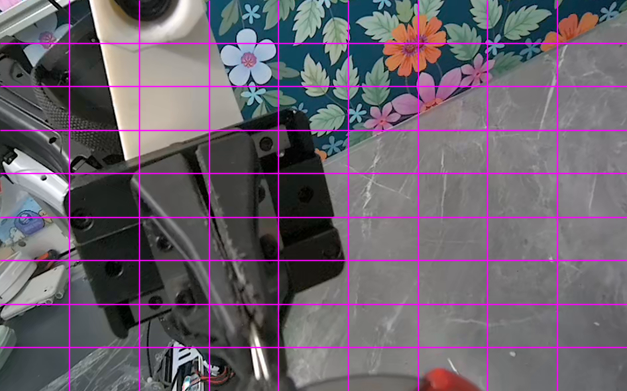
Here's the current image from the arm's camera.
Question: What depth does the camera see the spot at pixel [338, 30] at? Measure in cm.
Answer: Approximately 69.3 cm.

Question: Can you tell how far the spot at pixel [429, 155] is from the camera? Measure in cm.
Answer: It's roughly 64.7 cm from the lens.

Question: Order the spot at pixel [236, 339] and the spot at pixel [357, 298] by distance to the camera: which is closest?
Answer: Pretty sure it's the spot at pixel [236, 339].

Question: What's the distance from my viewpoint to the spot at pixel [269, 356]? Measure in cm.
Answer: It's about 10.6 cm away.

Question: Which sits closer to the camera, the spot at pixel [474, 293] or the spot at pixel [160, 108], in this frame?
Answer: the spot at pixel [160, 108]

